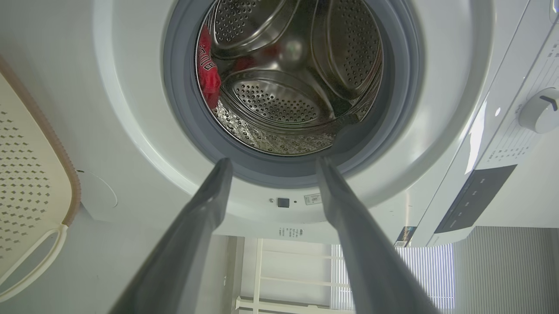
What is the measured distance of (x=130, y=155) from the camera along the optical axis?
0.363 m

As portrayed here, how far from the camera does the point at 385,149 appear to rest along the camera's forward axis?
329 mm

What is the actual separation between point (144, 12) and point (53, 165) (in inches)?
10.69

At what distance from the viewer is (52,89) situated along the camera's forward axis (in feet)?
1.010

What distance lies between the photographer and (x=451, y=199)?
354 millimetres

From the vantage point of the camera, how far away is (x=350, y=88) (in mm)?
648

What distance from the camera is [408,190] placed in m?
0.346

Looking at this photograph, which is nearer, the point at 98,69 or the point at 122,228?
the point at 98,69

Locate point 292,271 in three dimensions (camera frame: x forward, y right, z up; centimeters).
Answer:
(237.9, 16.3, -133.0)

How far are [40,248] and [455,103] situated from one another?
76.3 centimetres

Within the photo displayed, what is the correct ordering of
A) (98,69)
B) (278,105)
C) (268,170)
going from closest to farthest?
(98,69)
(268,170)
(278,105)

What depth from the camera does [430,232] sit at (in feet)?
1.315

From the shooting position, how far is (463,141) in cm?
29.2

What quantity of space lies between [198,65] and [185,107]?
3.90 inches

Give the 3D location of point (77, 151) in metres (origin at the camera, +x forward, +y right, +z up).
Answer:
(0.374, -0.358, 0.001)

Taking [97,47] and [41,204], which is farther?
[41,204]

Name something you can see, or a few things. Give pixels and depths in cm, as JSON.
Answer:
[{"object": "clothes", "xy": [209, 71], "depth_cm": 38.0}]

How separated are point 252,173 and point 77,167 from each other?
0.336 m
